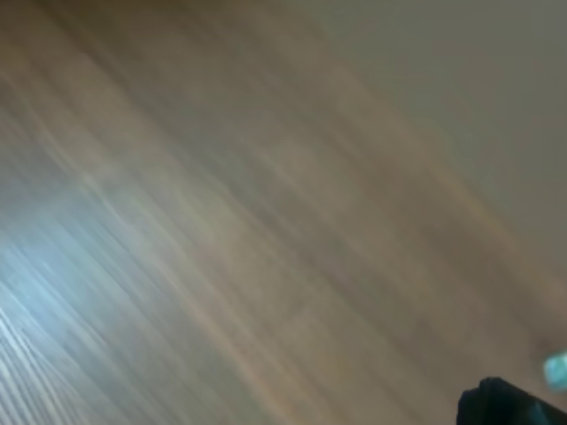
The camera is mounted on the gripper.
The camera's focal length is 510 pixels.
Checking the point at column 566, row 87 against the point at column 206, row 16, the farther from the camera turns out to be the point at column 206, row 16.
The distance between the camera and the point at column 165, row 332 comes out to 43.3 centimeters.
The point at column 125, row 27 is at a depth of 58.6 centimeters.
